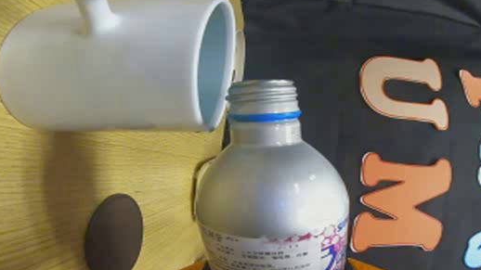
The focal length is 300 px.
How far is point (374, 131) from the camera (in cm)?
82.1
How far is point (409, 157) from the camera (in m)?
0.814
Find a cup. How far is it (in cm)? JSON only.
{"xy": [114, 77], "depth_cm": 8.8}
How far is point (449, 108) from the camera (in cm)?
80.9
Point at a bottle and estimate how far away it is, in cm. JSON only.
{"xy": [273, 219], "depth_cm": 9.9}
